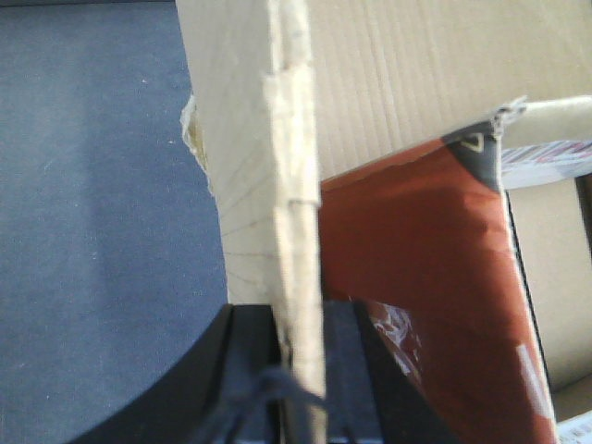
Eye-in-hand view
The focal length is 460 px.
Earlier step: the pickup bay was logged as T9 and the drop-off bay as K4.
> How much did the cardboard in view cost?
Can't tell from the photo.
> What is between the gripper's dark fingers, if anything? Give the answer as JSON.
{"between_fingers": "the edge of a piece of tan cardboard"}
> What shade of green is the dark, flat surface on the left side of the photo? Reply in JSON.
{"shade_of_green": null, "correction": "the surface on the left is dark blue-grey, not green"}
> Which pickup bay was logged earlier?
The pickup bay was logged as T9.
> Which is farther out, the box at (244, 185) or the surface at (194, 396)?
The box at (244, 185)
